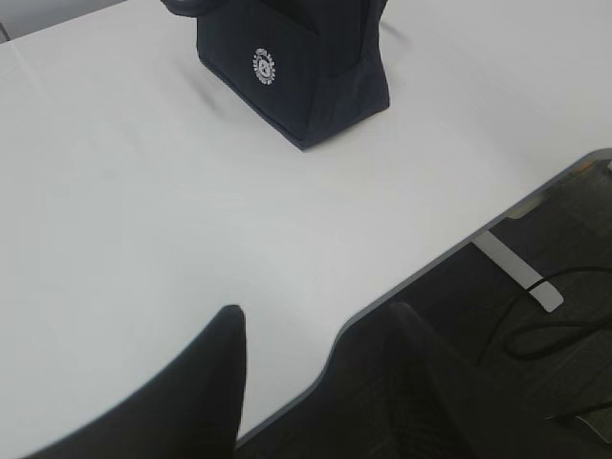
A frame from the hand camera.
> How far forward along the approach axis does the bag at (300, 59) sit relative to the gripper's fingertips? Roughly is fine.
13in
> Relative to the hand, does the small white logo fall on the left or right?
Left
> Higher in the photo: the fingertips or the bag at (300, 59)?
The bag at (300, 59)
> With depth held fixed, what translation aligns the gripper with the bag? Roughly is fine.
0in left, 2in up
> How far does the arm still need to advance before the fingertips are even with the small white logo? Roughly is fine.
15in
